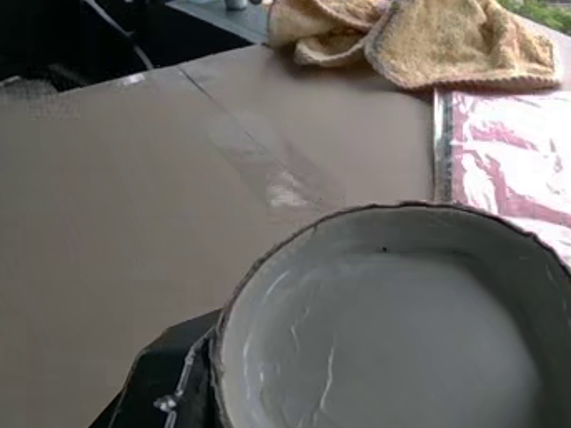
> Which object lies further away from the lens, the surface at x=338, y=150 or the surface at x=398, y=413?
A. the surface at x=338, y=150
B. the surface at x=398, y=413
A. the surface at x=338, y=150
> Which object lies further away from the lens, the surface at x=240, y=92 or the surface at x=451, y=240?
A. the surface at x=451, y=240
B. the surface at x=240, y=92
B. the surface at x=240, y=92
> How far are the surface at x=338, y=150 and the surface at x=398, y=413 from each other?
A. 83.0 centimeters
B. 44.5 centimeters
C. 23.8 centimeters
B. 44.5 centimeters
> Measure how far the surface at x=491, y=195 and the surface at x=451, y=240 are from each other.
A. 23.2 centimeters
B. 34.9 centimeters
B. 34.9 centimeters
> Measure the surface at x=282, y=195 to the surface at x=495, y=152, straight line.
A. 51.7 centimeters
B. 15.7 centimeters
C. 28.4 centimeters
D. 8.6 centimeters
B. 15.7 centimeters
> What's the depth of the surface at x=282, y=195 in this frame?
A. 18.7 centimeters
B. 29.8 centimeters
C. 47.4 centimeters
C. 47.4 centimeters
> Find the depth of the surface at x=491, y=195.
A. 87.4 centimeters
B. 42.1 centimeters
B. 42.1 centimeters
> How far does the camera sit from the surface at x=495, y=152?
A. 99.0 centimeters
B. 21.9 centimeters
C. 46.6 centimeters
C. 46.6 centimeters
